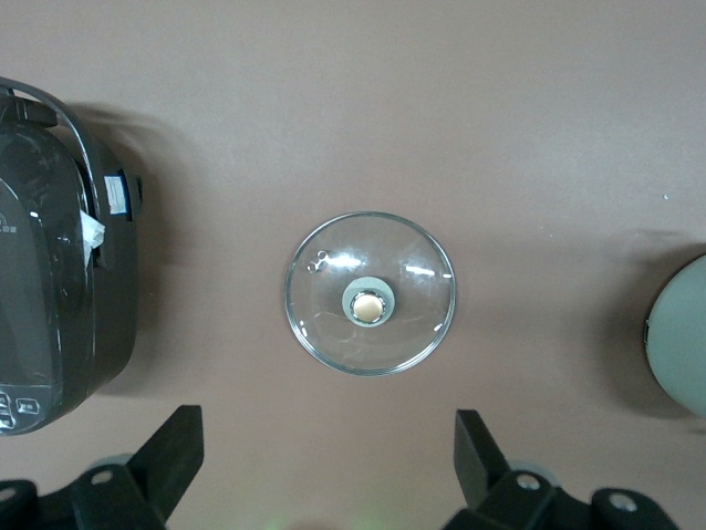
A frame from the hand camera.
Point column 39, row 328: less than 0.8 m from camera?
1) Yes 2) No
1
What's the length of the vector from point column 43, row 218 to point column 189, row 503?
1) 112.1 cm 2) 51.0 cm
2
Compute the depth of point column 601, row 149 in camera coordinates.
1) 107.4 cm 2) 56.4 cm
2
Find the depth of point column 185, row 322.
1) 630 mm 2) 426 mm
1
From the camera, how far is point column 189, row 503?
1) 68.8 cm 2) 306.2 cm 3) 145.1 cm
1
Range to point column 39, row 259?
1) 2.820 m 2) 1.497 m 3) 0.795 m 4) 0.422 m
4
